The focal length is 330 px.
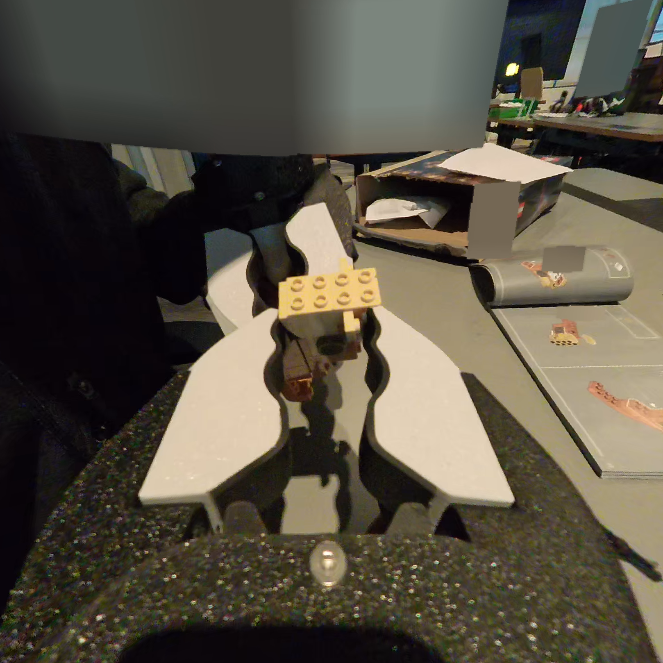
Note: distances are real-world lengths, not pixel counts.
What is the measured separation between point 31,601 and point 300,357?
10.4 centimetres

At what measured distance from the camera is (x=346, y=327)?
0.109 meters

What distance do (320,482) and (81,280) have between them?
20.6 cm

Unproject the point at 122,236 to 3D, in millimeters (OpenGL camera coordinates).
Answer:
(-173, 78, -270)

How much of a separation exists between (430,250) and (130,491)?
0.461 meters

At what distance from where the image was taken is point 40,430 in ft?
0.550

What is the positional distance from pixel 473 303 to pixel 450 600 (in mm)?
355

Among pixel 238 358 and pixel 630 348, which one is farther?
pixel 630 348

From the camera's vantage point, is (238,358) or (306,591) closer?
(306,591)

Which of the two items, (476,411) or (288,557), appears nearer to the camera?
(288,557)

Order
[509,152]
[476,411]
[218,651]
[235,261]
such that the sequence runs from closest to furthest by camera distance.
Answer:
[218,651] < [476,411] < [235,261] < [509,152]

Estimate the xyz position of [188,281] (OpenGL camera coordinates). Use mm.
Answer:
(-146, 51, -334)

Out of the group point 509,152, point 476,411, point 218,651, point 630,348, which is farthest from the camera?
point 509,152

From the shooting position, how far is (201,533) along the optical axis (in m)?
0.062

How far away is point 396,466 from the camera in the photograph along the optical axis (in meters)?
0.068

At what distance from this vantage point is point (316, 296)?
0.113 m

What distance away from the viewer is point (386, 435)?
74mm

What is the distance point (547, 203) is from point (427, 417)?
0.618 meters

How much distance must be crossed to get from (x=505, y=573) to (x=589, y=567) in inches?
0.67

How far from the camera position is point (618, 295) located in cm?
32.7

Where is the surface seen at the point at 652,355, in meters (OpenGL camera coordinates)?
(0.263, -0.020, -0.275)

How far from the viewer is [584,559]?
0.054 metres

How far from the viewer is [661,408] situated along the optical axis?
0.233 metres
